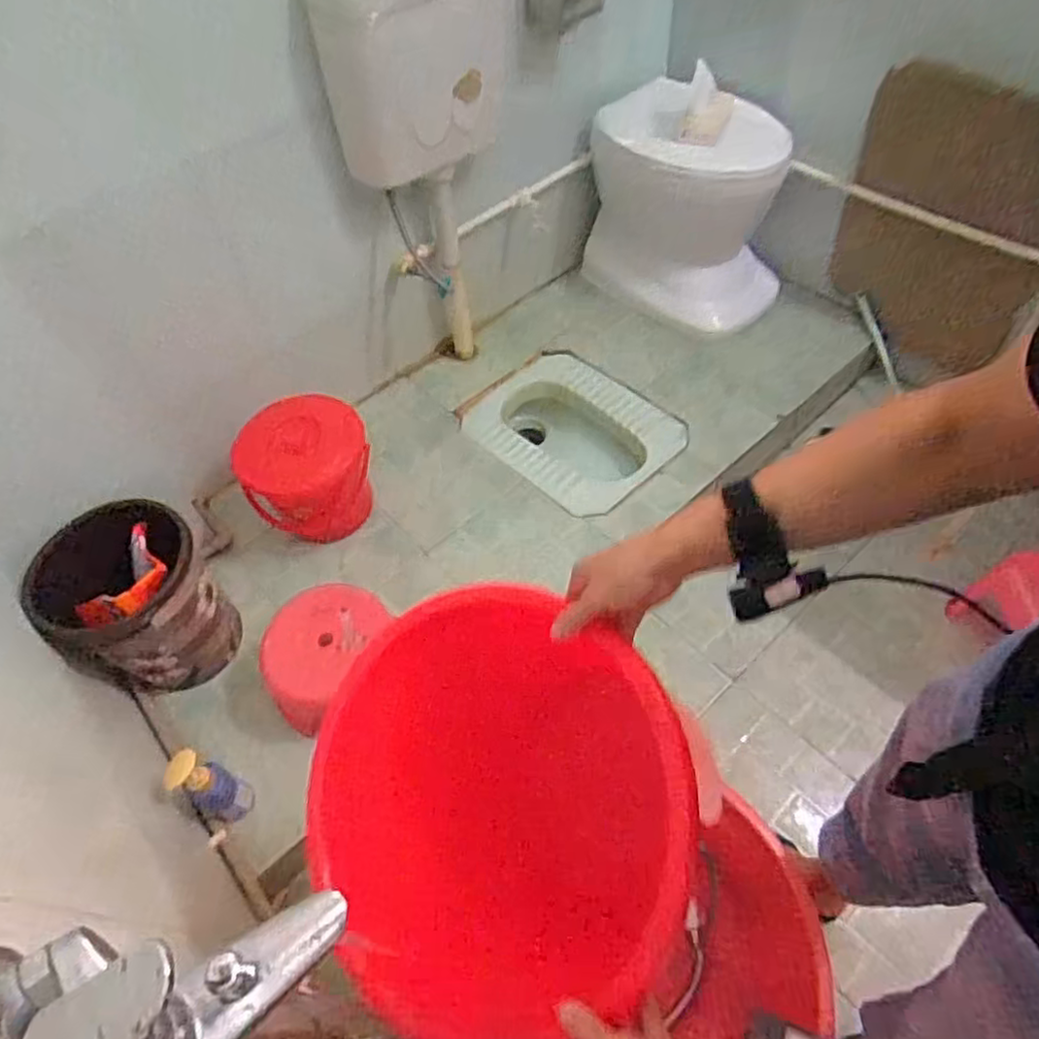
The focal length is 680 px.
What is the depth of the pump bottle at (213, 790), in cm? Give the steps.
Edges: (169, 760), (246, 815)
Actual size ≈ 15.1 cm
Size in the image = √((246 − 169)² + (815 − 760)²) = 95 px
Distance = focal length × actual size / size in the image = 680 × 15.1 / 95 = 108.1 cm
